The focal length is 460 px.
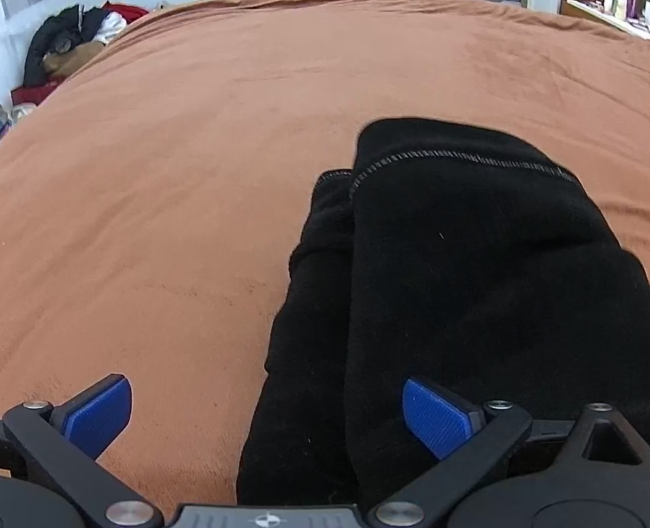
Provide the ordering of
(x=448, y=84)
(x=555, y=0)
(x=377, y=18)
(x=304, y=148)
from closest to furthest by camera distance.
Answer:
(x=304, y=148) < (x=448, y=84) < (x=377, y=18) < (x=555, y=0)

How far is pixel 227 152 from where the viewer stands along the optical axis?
19.59 inches

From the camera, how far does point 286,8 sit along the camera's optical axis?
3.572ft

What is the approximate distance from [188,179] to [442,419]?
407 mm

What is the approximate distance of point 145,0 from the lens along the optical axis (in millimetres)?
2757

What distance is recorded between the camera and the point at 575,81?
28.72 inches

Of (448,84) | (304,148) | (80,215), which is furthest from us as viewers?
(448,84)

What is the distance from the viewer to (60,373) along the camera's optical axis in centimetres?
27.8

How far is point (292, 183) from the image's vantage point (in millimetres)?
447

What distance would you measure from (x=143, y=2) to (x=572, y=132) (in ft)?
10.611

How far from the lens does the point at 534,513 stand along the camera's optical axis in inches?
2.31

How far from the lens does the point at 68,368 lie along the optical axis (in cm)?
28.1

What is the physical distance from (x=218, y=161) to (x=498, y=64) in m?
0.576

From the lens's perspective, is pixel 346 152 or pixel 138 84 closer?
pixel 346 152

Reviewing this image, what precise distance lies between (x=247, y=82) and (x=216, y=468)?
22.79 inches

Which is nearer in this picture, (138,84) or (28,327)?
(28,327)

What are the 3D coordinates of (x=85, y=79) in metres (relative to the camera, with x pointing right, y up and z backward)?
(-0.440, 0.352, -0.732)

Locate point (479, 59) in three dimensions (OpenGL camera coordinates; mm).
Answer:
(297, 373, -761)

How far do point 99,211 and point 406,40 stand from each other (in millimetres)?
686

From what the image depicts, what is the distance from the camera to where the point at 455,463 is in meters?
0.076

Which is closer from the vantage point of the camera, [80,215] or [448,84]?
[80,215]

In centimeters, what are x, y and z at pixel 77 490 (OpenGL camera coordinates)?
(-3.9, -3.8, -6.1)

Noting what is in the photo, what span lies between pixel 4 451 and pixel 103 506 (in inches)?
1.35
